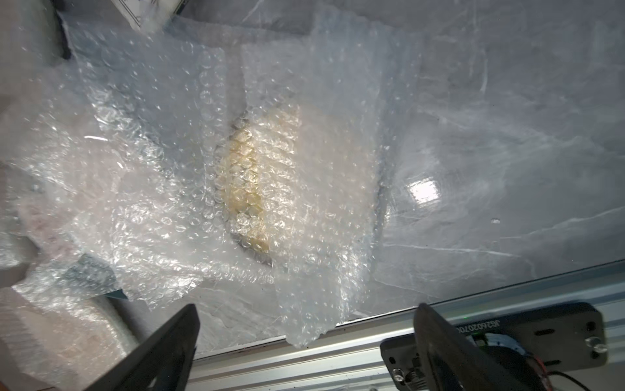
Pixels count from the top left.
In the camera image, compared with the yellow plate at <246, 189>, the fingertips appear lower.
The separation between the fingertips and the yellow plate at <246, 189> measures 116 mm.
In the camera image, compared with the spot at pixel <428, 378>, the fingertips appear higher.
